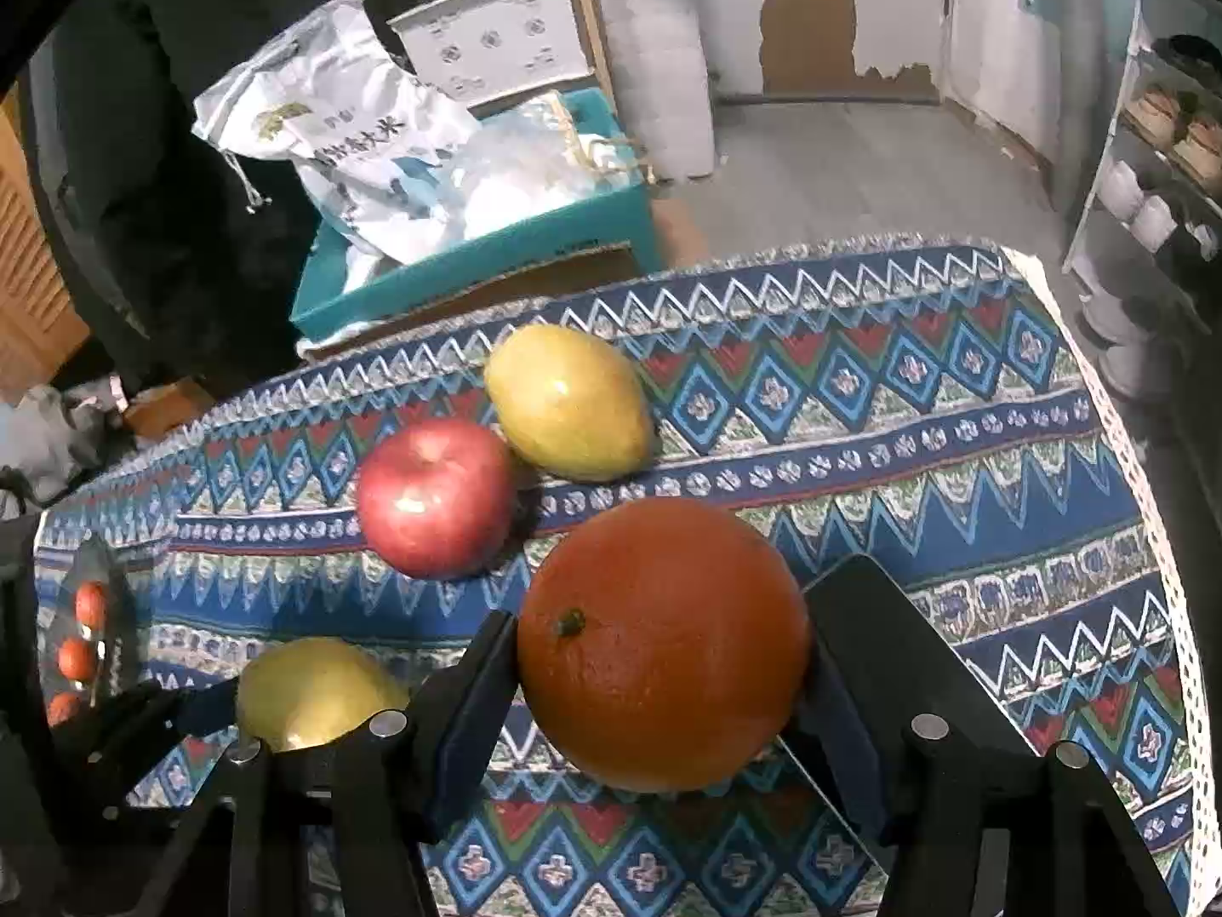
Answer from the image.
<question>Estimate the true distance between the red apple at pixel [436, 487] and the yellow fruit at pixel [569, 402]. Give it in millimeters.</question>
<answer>about 63 mm</answer>
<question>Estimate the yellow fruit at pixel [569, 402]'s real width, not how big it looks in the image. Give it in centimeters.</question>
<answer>about 6.1 cm</answer>
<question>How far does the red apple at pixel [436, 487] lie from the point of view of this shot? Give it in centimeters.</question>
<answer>about 19.1 cm</answer>
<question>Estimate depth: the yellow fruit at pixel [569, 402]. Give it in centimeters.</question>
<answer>about 20.7 cm</answer>
